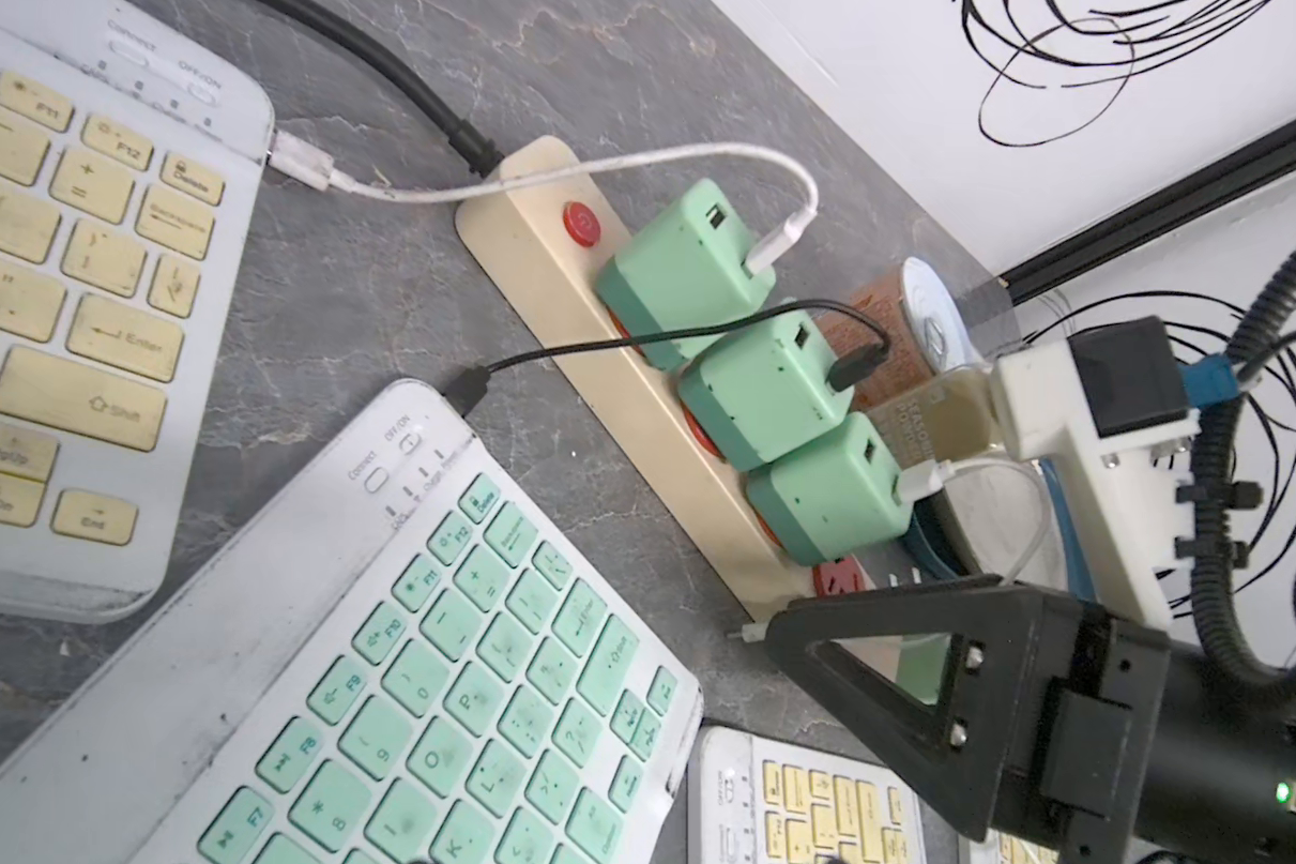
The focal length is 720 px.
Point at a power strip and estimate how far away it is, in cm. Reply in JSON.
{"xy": [524, 247], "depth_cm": 24.2}
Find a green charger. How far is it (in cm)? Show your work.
Location: (674, 284)
Opposite edges: (622, 325), (750, 228)
Size in pixels = √((750 − 622)² + (325 − 228)²) = 161 px
True size ≈ 5.0 cm
Distance from the camera = focal length × true size ÷ size in pixels = 720 × 5.0 ÷ 161 = 22.4 cm
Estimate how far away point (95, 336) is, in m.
0.162
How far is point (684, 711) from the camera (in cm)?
25.2
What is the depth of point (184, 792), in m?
0.147
